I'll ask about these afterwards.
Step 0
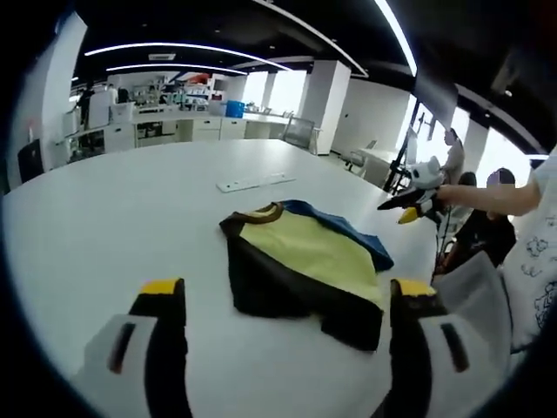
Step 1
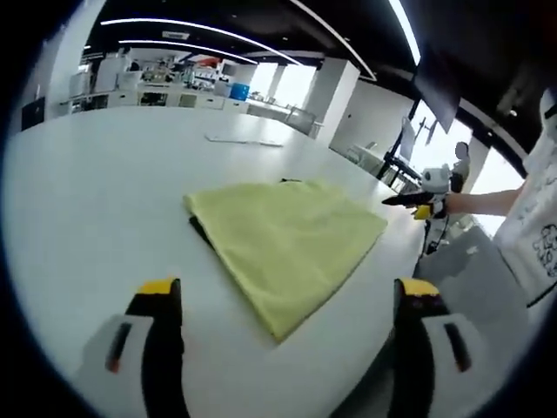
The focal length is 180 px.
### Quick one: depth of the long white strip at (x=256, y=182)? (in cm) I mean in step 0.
approx. 59.2 centimetres

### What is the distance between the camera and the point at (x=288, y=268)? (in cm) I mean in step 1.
approx. 20.7 centimetres

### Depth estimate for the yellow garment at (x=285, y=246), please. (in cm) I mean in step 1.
approx. 23.7 centimetres

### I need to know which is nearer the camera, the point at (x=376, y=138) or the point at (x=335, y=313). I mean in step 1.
the point at (x=335, y=313)

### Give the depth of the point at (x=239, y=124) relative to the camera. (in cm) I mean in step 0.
approx. 237.6 centimetres

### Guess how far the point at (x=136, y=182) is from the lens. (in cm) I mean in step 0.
approx. 42.6 centimetres

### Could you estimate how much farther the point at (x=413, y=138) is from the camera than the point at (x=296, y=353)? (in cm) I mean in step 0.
approx. 70.8 centimetres

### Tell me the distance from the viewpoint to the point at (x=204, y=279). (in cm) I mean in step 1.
approx. 15.6 centimetres

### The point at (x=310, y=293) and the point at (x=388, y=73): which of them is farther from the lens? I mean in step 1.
the point at (x=388, y=73)

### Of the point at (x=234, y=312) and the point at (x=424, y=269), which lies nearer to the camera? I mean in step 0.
the point at (x=234, y=312)

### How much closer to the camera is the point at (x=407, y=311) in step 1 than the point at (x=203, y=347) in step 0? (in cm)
9.4 centimetres

